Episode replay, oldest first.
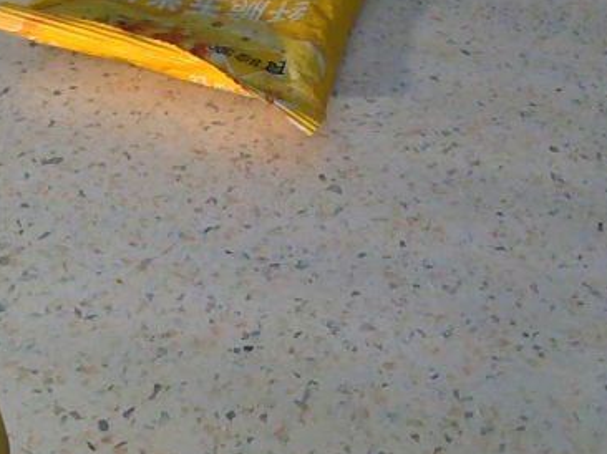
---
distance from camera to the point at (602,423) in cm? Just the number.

18

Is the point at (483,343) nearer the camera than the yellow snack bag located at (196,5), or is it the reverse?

point at (483,343)

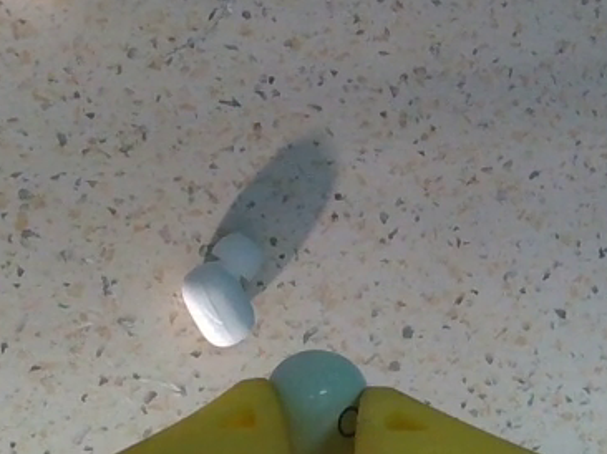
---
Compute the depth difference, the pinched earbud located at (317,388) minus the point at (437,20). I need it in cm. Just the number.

-9

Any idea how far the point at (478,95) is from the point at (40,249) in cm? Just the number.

12

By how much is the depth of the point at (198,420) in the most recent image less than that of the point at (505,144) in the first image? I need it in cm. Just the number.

17

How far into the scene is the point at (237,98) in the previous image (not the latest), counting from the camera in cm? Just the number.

26

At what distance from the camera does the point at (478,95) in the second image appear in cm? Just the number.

18

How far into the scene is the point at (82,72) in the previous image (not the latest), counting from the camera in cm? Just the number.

26

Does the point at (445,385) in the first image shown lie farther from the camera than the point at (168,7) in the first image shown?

No.

